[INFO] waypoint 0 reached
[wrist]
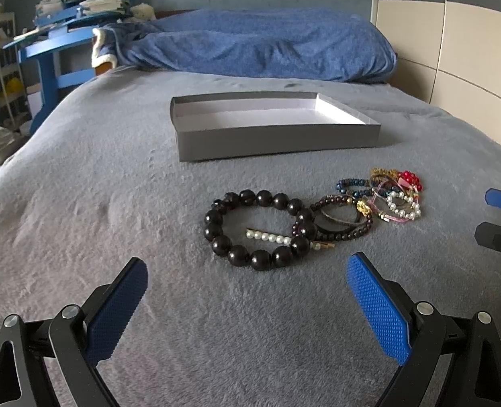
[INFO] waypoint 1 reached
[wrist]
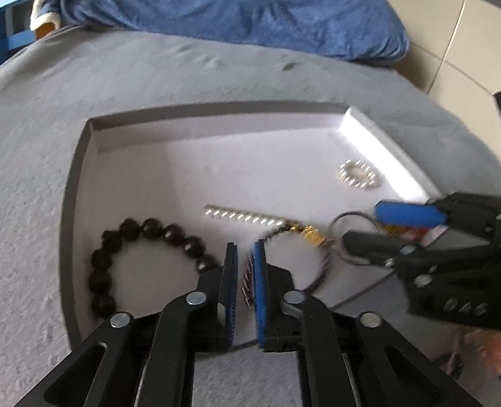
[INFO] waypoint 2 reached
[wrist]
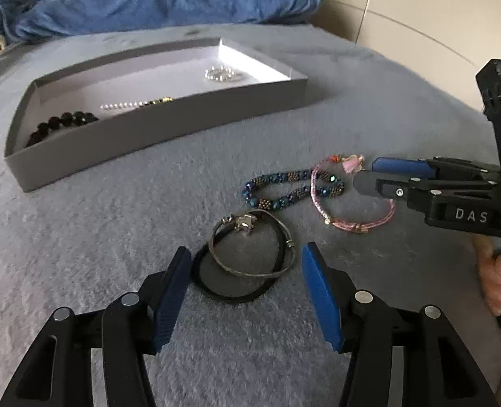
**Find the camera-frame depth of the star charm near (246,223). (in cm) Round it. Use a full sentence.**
The camera sees the star charm near (246,223) at a depth of 14 cm.

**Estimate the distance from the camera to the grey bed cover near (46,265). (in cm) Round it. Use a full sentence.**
The distance between the lens and the grey bed cover near (46,265) is 10 cm.

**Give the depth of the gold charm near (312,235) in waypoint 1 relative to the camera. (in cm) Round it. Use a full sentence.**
The gold charm near (312,235) in waypoint 1 is at a depth of 17 cm.

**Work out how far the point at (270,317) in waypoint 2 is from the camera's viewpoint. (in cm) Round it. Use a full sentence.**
The distance from the camera to the point at (270,317) in waypoint 2 is 11 cm.

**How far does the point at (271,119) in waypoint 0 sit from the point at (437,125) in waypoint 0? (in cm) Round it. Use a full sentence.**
Taking depth into account, the point at (437,125) in waypoint 0 and the point at (271,119) in waypoint 0 are 51 cm apart.

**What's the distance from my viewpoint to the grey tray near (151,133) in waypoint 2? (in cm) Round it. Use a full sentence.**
The picture puts the grey tray near (151,133) in waypoint 2 at a depth of 18 cm.

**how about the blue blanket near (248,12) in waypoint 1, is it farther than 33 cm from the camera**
Yep.

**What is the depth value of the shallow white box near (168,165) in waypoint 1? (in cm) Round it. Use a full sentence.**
The camera sees the shallow white box near (168,165) in waypoint 1 at a depth of 20 cm.

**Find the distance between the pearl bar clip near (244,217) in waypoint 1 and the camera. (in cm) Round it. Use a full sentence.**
The camera's distance to the pearl bar clip near (244,217) in waypoint 1 comes out to 18 cm.

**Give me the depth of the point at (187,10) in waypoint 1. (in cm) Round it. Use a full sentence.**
The z-distance from the camera to the point at (187,10) in waypoint 1 is 56 cm.

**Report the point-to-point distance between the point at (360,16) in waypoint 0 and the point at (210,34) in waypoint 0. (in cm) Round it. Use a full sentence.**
The 3D distance between the point at (360,16) in waypoint 0 and the point at (210,34) in waypoint 0 comes to 81 cm.

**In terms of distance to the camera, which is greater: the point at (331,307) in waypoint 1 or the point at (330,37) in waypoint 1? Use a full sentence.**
From the camera's viewpoint, the farther of the point at (331,307) in waypoint 1 and the point at (330,37) in waypoint 1 is the point at (330,37) in waypoint 1.

